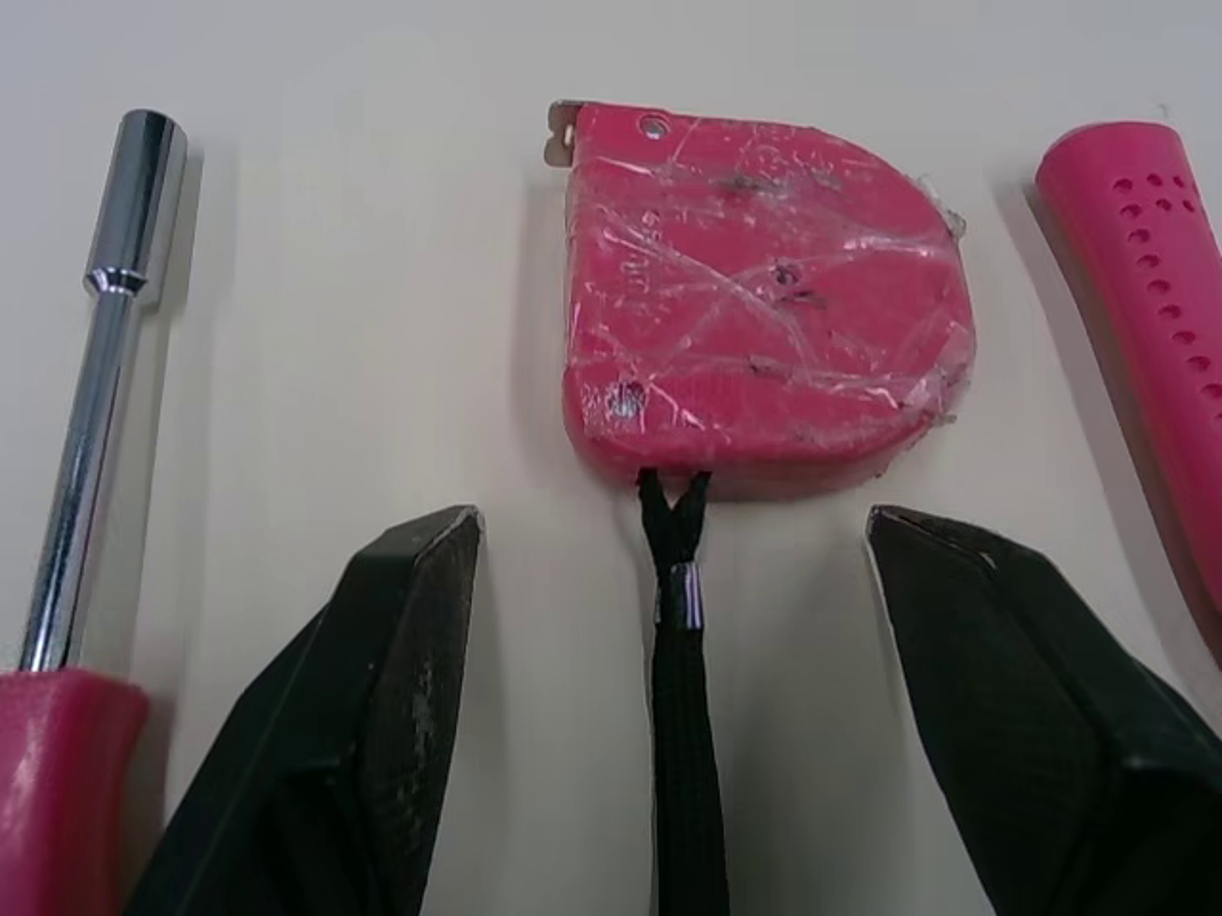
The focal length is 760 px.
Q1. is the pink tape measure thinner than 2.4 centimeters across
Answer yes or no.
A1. No

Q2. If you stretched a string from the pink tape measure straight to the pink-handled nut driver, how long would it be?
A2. It comes to 9.4 centimeters.

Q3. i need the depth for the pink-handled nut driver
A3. Roughly 10.2 centimeters.

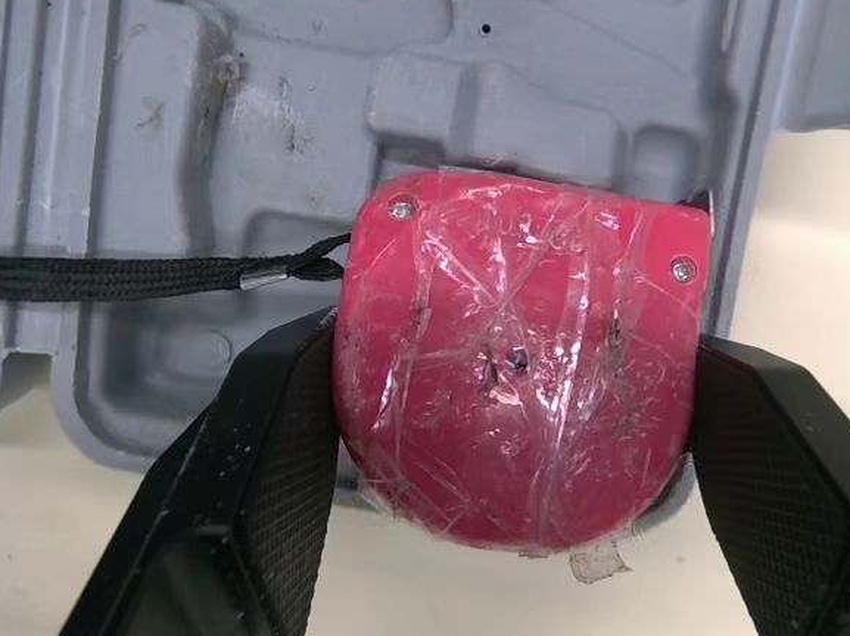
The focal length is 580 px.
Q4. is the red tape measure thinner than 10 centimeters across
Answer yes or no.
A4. Yes

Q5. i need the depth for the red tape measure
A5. Roughly 8.3 centimeters.

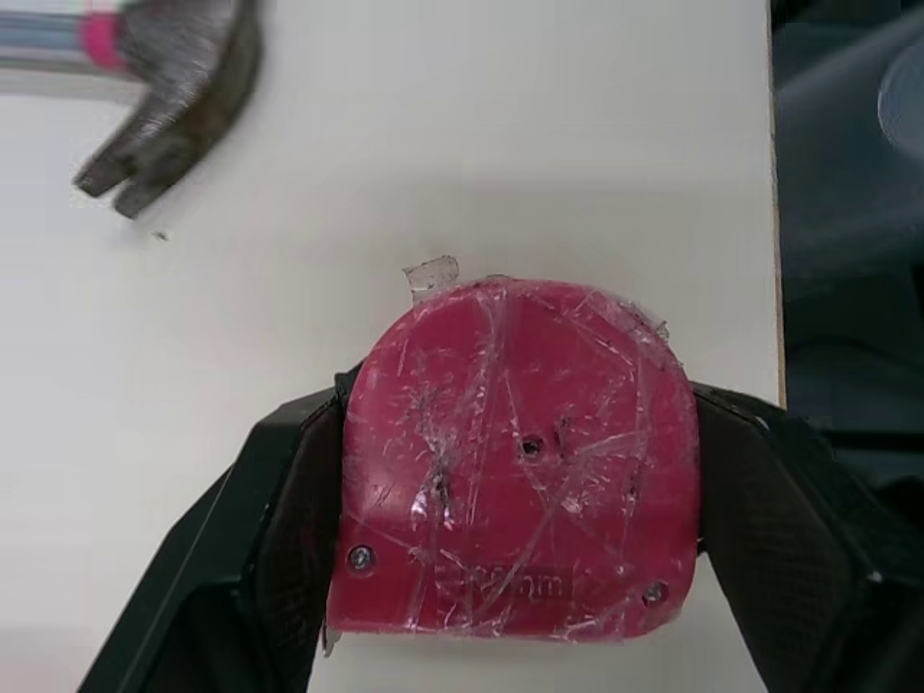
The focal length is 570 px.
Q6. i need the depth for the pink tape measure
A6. Roughly 8.5 centimeters.

